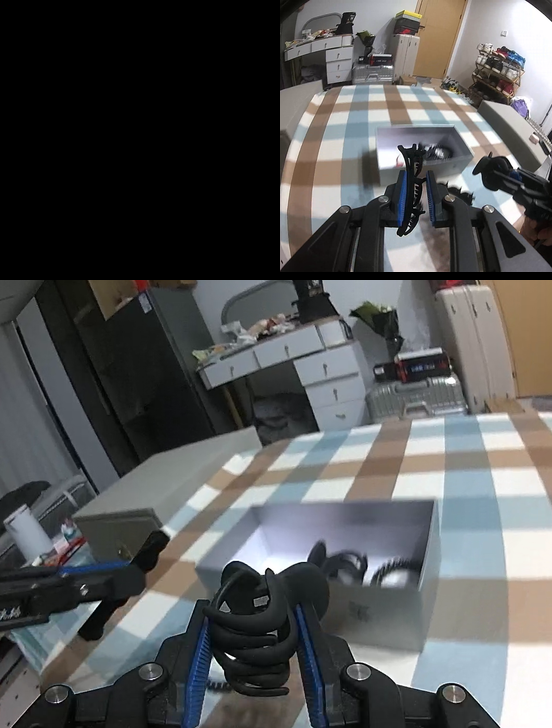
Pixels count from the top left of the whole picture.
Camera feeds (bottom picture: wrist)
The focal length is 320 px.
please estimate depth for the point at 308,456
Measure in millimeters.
585 millimetres.
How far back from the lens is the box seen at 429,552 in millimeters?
182 millimetres.
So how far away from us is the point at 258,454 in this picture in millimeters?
693 millimetres.
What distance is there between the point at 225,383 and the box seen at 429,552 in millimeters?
1956 millimetres.
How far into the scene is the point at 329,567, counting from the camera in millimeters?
248 millimetres.
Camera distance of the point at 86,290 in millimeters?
1785 millimetres.
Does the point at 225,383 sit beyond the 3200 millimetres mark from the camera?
No.
